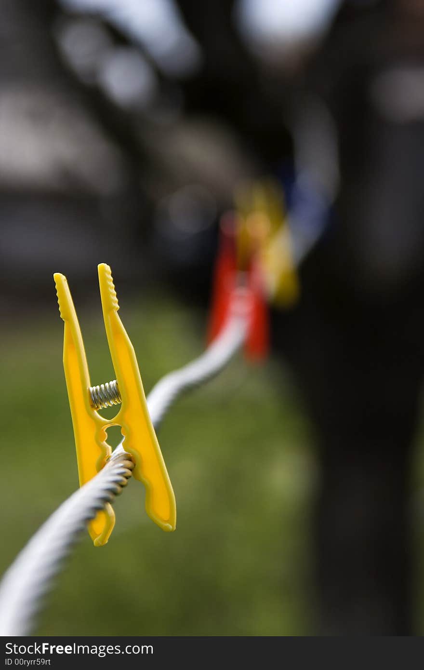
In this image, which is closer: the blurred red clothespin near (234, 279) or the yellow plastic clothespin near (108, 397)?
the yellow plastic clothespin
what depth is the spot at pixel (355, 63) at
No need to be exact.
Looks like 72cm.
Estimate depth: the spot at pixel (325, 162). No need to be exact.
I'd estimate 75cm.
